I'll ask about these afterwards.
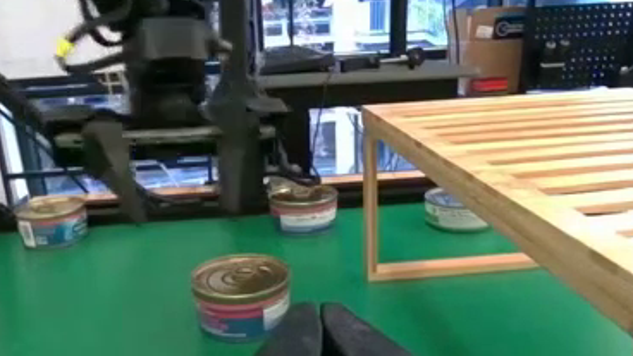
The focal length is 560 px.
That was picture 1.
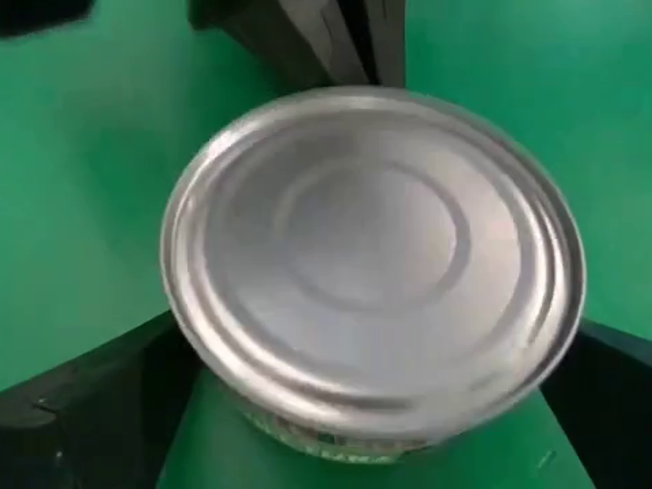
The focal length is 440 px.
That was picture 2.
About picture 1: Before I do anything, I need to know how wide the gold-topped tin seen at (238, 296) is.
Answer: About 7.9 cm.
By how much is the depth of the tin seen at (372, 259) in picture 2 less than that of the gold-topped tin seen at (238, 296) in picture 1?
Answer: 34.5 cm.
